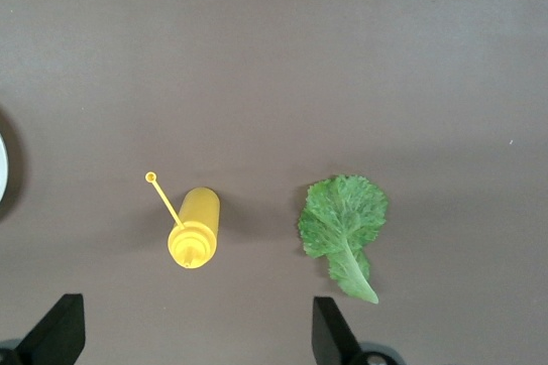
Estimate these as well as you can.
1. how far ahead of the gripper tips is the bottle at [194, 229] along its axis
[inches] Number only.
8.2
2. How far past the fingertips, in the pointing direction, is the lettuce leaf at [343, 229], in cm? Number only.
32.6
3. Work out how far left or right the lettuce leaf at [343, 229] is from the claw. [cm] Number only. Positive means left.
-16.1
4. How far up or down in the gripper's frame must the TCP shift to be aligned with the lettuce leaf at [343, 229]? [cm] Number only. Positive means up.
-6.2
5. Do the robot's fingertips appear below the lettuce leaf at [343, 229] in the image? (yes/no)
Yes.
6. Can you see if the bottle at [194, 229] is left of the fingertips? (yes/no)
Yes.
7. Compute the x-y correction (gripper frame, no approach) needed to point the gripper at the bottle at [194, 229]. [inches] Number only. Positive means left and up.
0.8, -1.1
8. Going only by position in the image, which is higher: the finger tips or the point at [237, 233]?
The point at [237, 233].
